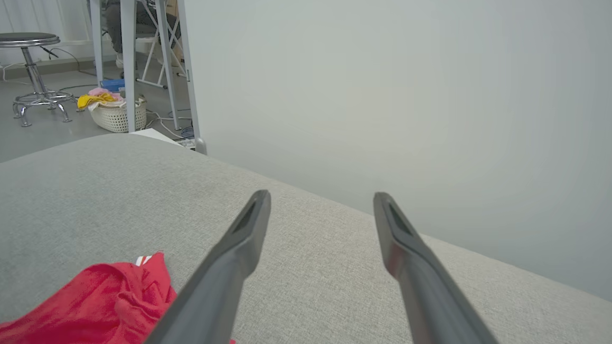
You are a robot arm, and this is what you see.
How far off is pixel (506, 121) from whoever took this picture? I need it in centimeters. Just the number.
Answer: 44.6
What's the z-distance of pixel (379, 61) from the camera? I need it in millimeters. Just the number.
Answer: 509
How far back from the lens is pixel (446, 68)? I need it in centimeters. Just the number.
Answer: 45.8
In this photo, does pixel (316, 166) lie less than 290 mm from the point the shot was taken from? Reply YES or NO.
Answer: NO
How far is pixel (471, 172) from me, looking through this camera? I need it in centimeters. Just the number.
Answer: 51.0
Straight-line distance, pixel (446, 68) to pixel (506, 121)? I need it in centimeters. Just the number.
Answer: 14.1
